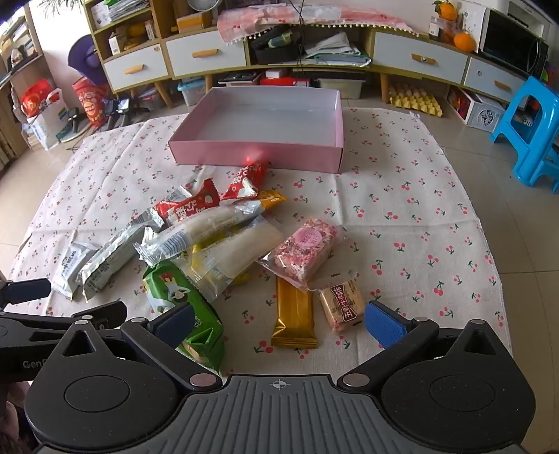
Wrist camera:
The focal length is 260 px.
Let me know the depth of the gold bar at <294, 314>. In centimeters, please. 23.0cm
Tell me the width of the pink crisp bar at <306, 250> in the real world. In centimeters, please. 4.0cm
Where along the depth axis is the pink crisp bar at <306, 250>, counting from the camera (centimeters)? 24.4cm
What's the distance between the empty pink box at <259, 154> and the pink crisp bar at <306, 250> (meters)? 0.167m
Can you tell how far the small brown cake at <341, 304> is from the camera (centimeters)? 22.3cm
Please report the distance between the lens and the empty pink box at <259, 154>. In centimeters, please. 33.9cm
